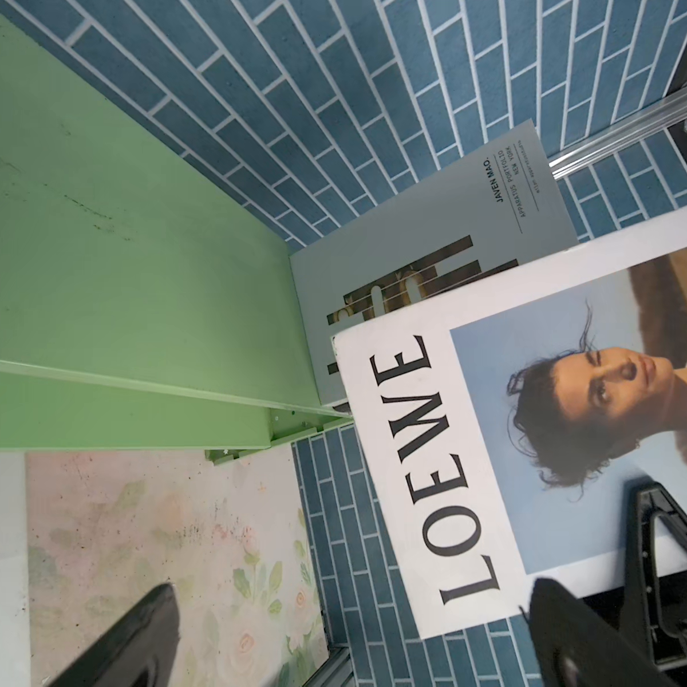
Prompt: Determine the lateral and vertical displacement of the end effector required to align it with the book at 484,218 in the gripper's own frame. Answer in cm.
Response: 13.0 cm to the right; 4.8 cm up.

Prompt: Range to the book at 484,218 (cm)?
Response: 36.7 cm.

